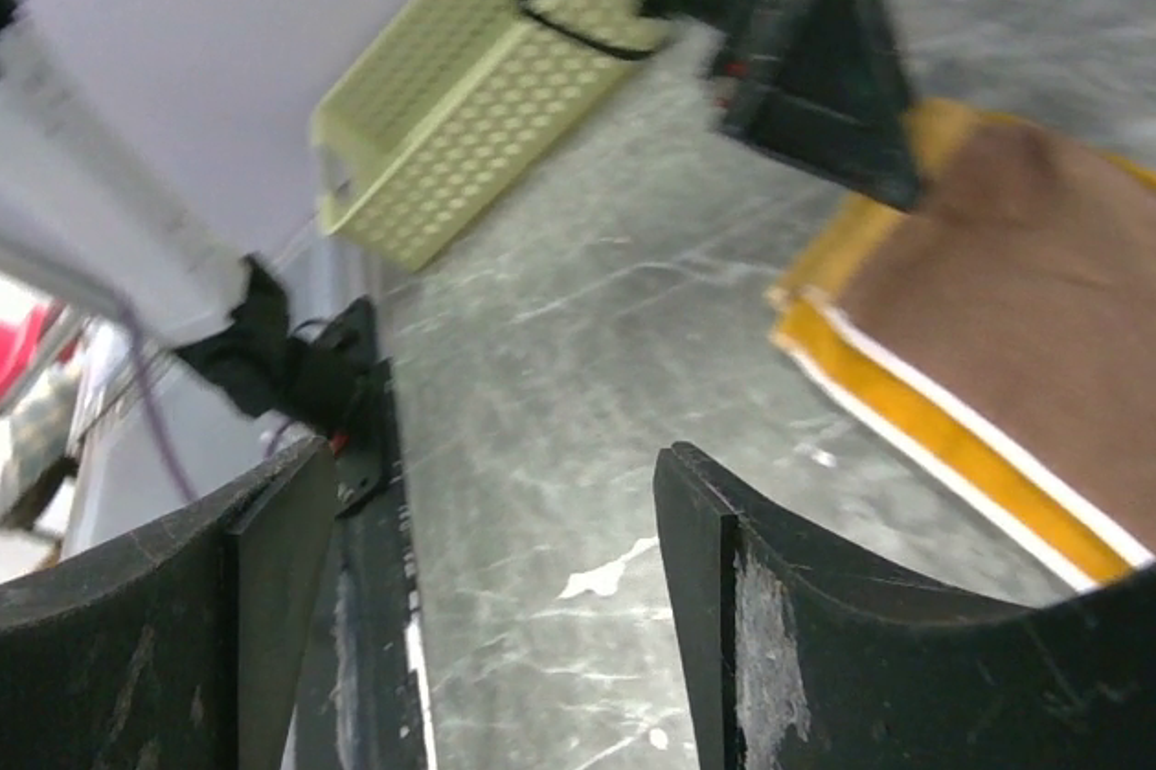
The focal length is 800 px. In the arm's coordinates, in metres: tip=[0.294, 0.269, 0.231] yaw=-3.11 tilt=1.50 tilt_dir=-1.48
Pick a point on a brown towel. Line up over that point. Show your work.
Brown towel: at (1076, 293)
Going straight down, the gripper lands at: (913, 680)
Error right in the image ≈ 0.098 m
Error up in the image ≈ 0.117 m
Image right, in the arm's axes = (cos(yaw), sin(yaw)) = (cos(-3.11), sin(-3.11)) = (-1.000, -0.032)
Image up, in the arm's axes = (-sin(yaw), cos(yaw)) = (0.032, -1.000)
Move = error right * image right + error up * image up = 0.098 * (-1.000, -0.032) + 0.117 * (0.032, -1.000) = (-0.094, -0.120) m
Target = tip + move = (0.294, 0.269) + (-0.094, -0.120) = (0.200, 0.149) m
Distance to move = sqrt((-0.094)^2 + (-0.120)^2) = 0.152 m
Lined up before the move (within 0.02 m)? 0.152 >= 0.02, so no
